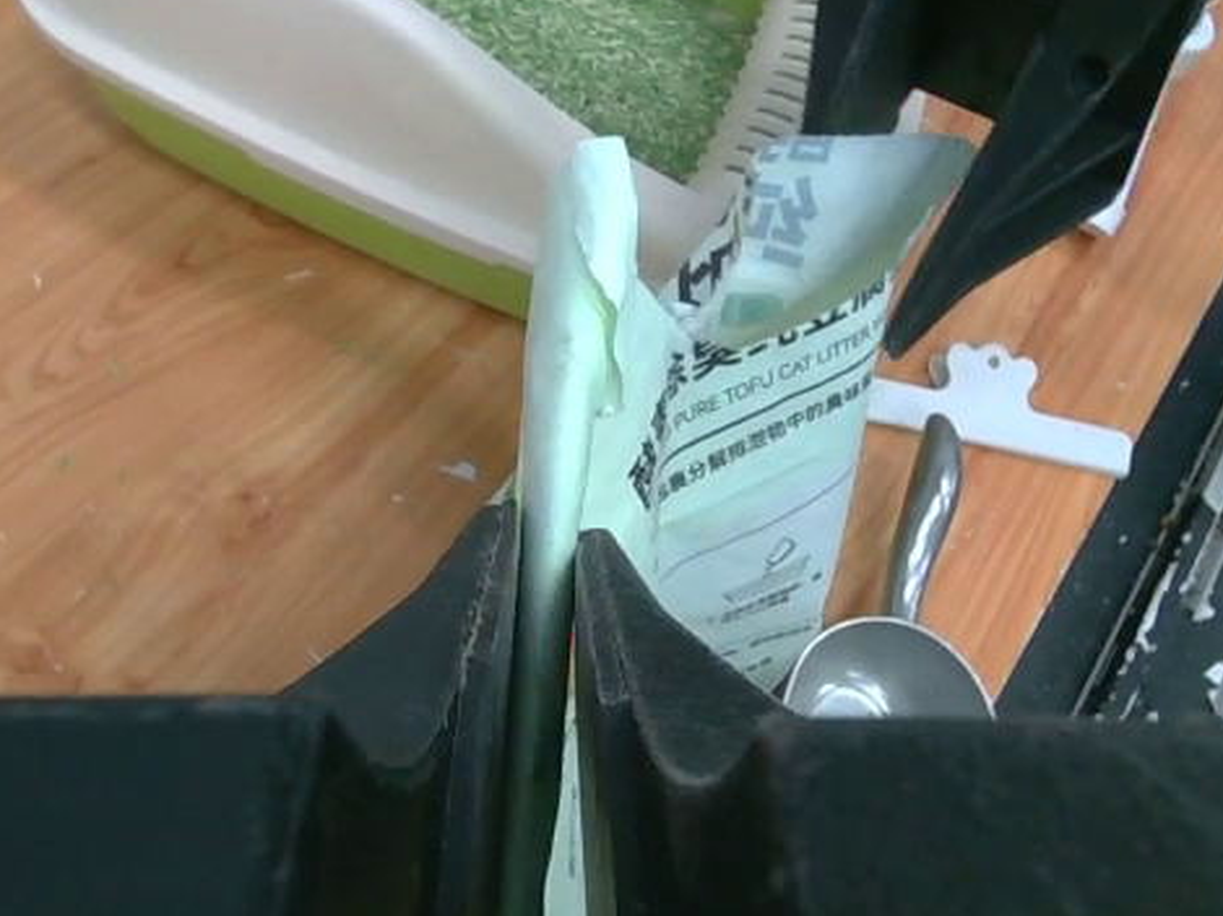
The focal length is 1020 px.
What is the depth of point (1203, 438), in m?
0.500
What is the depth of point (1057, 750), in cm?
3.3
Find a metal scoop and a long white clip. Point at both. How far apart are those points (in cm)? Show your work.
Metal scoop: at (873, 664), depth ~ 38.4 cm
Long white clip: at (982, 383), depth ~ 46.3 cm
Offset across the image ~ 13.2 cm
Depth offset = 46.3 - 38.4 = 7.9 cm
Total distance = sqrt(offset across the image**2 + depth offset**2) = sqrt(13.2**2 + 7.9**2) = 15.4 cm
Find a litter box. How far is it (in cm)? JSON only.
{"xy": [269, 63], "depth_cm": 34.9}
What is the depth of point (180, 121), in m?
0.397
